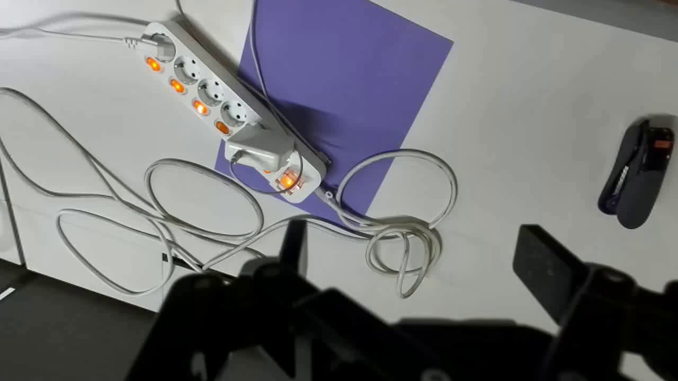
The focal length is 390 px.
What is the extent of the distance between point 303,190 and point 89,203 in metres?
0.45

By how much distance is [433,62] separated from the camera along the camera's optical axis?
1.660 ft

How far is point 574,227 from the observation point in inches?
22.52

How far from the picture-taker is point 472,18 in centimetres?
47.5

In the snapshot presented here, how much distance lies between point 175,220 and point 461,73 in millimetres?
548

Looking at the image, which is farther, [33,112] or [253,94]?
[33,112]

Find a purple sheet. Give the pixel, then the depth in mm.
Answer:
[349, 79], 537 mm

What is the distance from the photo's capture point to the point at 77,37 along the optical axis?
591mm

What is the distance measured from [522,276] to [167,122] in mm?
606

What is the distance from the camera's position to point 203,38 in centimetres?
55.2

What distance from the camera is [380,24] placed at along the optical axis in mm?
498

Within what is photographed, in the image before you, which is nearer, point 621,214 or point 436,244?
point 621,214

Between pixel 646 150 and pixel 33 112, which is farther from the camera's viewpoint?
pixel 33 112

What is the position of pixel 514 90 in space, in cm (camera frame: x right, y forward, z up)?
(22.5, 50.3, 13.2)

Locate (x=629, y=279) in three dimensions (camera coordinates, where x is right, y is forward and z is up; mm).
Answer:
(86, 116, -26)

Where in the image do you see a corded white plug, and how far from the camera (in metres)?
(154,48), 0.511 metres

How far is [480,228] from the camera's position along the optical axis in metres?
0.60

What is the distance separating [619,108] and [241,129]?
0.49 meters

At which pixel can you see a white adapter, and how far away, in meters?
(262,145), 0.496 meters

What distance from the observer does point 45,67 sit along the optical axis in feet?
2.06
